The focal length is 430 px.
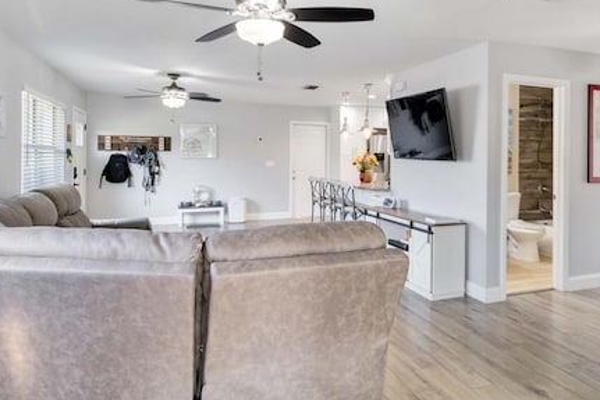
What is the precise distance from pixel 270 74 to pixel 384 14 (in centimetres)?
270

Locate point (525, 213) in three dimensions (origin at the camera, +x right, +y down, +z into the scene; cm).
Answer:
(372, 23, 673)

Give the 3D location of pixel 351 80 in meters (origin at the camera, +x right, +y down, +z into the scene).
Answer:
(0.73, -1.68, 5.83)

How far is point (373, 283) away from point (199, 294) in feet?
2.27

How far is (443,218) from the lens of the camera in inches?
172

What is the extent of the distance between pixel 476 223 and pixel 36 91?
4755 millimetres

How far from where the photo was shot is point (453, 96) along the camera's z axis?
13.8ft

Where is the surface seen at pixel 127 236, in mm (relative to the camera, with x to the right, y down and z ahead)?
(-657, 133, 1759)

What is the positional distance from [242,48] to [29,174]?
2.69 meters

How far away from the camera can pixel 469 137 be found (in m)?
3.99

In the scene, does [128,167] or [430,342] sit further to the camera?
[128,167]

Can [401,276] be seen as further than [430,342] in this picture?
No

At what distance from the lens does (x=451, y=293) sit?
13.3 feet

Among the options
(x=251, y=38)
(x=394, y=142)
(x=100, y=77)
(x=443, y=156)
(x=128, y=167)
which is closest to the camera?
(x=251, y=38)

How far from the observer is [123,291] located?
1.64 m

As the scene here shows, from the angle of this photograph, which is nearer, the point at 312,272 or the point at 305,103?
the point at 312,272

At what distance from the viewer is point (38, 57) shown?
192 inches

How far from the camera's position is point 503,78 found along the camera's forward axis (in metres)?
3.76

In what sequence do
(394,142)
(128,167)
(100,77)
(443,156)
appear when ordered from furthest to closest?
(128,167)
(100,77)
(394,142)
(443,156)

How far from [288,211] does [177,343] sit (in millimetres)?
7348

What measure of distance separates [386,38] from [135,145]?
5.76 metres

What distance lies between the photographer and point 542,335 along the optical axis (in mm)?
3162

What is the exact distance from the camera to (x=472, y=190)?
13.1 feet
